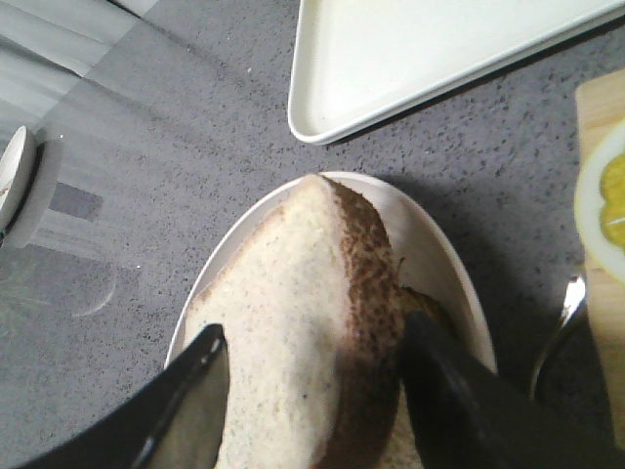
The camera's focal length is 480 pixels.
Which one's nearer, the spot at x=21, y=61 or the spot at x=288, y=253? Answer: The spot at x=288, y=253, I think.
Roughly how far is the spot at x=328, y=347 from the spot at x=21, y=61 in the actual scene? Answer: It's about 86.0 centimetres.
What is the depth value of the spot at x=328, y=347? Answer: Somewhere near 12.2 centimetres.
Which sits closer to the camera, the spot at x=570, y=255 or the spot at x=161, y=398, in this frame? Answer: The spot at x=161, y=398 is closest.
